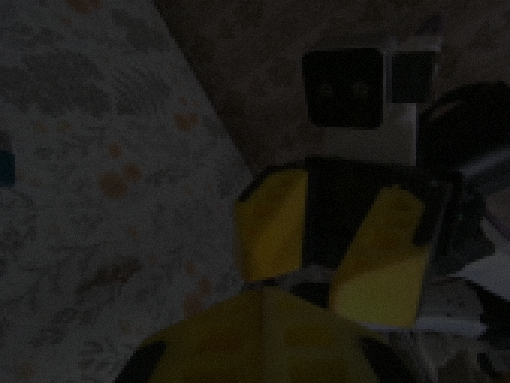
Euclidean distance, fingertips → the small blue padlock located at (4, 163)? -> Looks like 332 mm.
